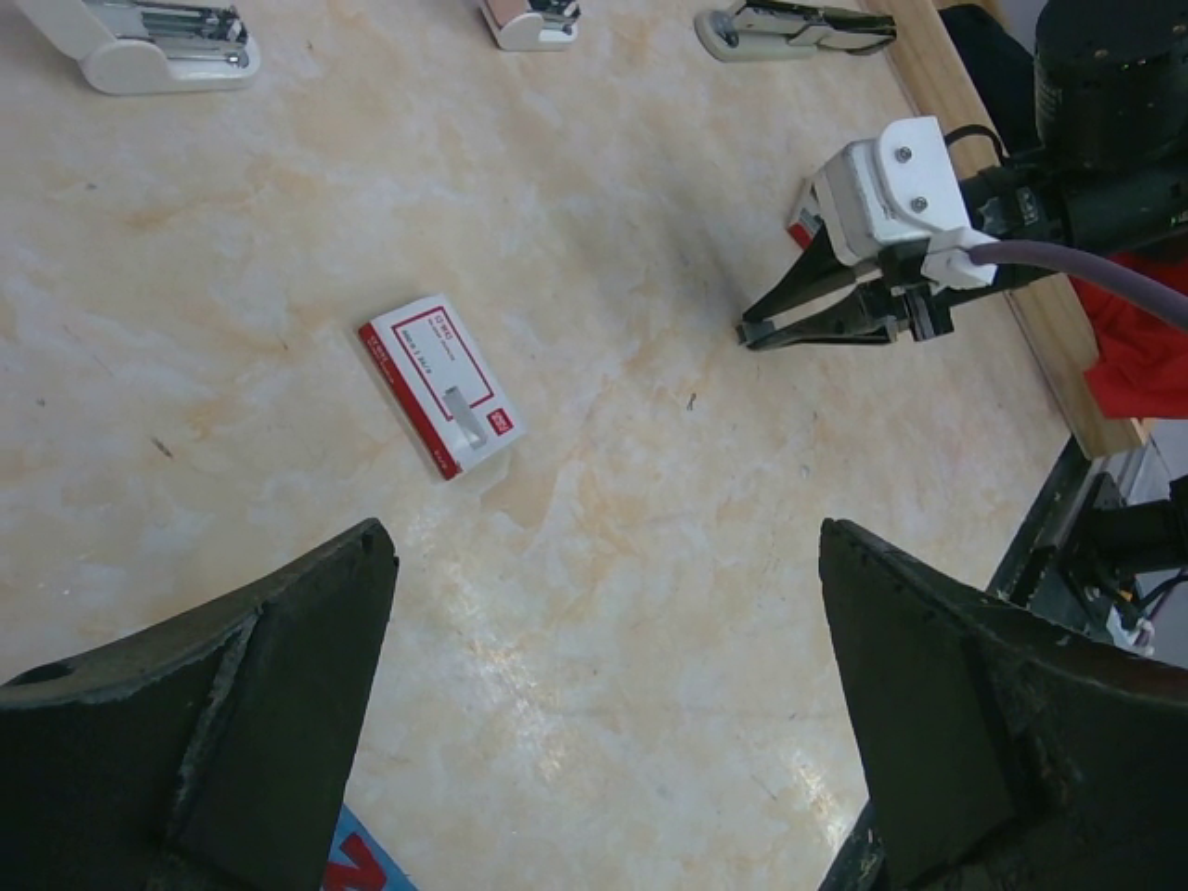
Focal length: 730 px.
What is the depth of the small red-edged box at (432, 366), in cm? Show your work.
Physical size ≈ 6.7 cm
Endpoints: (397, 309), (487, 456)
Size in the image = √((487 − 397)² + (456 − 309)²) = 172 px
Distance from the camera = focal length × physical size / size in the image = 730 × 6.7 / 172 = 28.4 cm
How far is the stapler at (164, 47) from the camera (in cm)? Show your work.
Physical size ≈ 6.8 cm
Endpoints: (56, 47), (257, 47)
Size in the image = 257 − 56 = 201 px
Distance from the camera = focal length × physical size / size in the image = 730 × 6.8 / 201 = 24.7 cm
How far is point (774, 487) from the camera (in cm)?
41.7
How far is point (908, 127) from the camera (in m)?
0.27
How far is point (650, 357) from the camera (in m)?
0.38
